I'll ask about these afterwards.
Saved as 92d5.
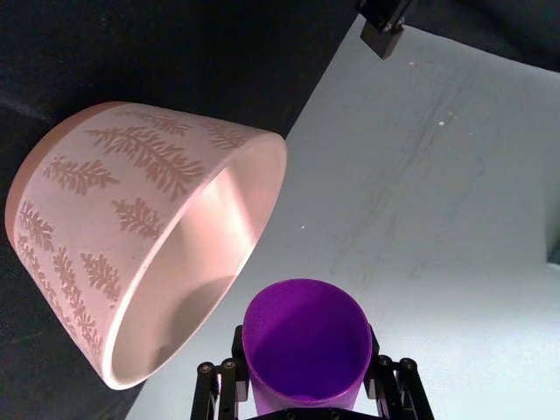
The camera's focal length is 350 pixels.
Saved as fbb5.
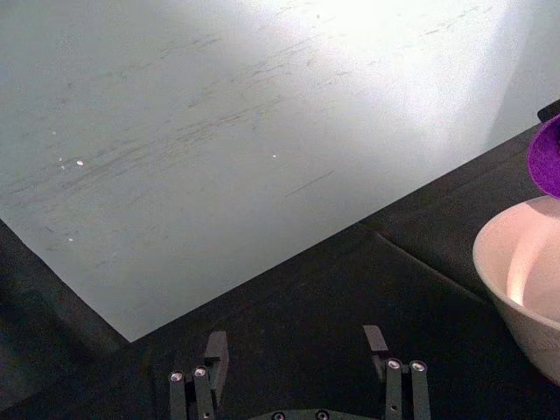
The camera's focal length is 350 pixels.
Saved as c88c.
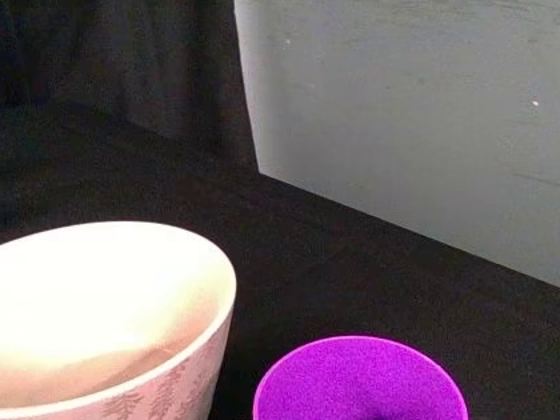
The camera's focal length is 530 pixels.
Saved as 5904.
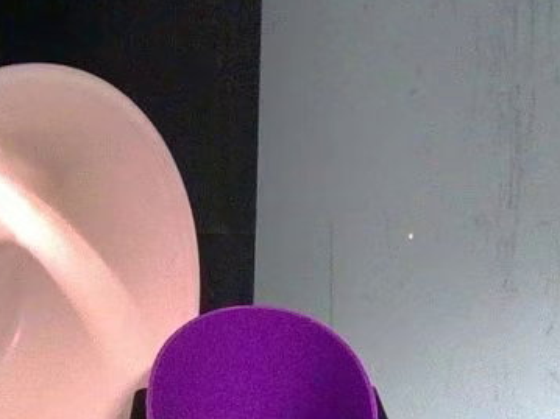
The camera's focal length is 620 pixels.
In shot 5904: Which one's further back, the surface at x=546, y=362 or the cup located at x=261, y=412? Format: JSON {"value": "surface at x=546, y=362"}
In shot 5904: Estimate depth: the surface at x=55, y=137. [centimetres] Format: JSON {"value_cm": 19.1}
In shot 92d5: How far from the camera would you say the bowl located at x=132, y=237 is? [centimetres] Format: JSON {"value_cm": 10.8}
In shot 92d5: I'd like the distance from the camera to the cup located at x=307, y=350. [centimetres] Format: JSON {"value_cm": 16.6}
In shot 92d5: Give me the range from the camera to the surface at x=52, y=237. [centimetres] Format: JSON {"value_cm": 12.5}
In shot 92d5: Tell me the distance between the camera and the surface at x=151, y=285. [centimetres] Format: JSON {"value_cm": 20.8}
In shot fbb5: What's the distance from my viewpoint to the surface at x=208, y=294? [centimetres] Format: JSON {"value_cm": 74.8}
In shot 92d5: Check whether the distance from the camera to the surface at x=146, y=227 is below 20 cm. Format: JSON {"value": true}
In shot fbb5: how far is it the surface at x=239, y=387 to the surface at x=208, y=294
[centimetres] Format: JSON {"value_cm": 46.7}
